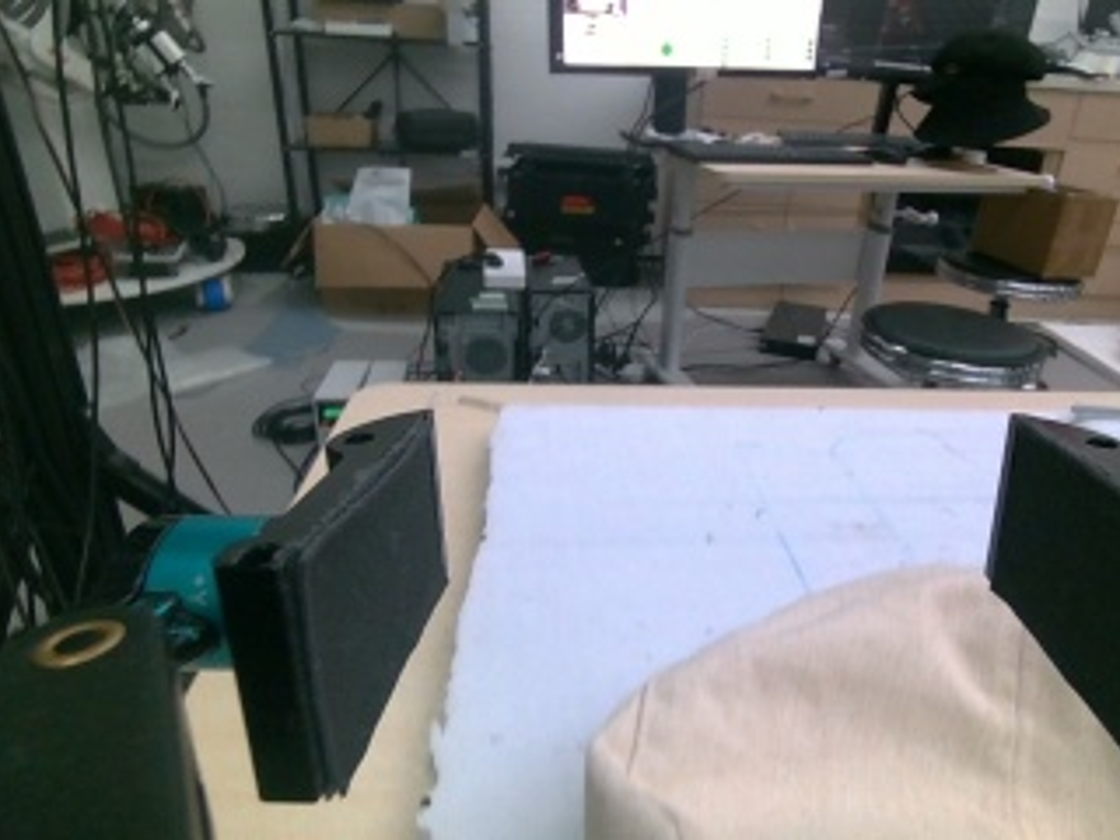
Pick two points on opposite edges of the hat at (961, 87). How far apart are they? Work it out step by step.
Physical size: about 21.0 cm
Endpoints: (918, 87), (1023, 87)
Apparent size = 1023 - 918 = 105 px
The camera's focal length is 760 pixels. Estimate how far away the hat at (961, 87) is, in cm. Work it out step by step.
Depth = focal length * physical size / apparent size = 760 * 21.0 / 105 = 152.0 cm
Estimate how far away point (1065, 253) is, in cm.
164.1
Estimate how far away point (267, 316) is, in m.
2.40
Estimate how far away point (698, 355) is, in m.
2.33
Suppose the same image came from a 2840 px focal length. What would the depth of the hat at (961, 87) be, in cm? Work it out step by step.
Depth = focal length * physical size / apparent size = 2840 * 21.0 / 105 = 568.0 cm
